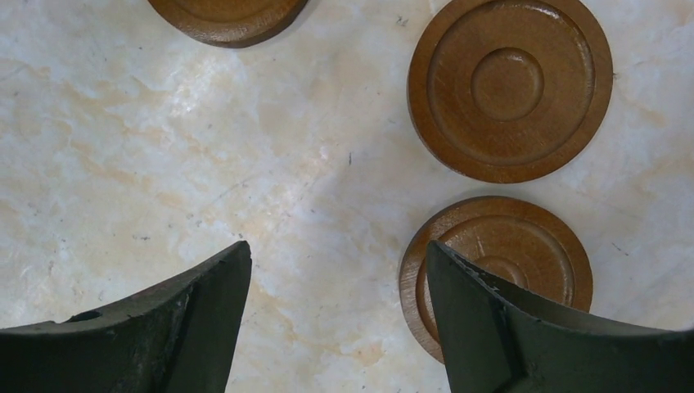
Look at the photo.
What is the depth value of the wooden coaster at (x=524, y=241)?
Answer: ~202 millimetres
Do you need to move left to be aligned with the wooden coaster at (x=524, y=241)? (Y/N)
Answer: N
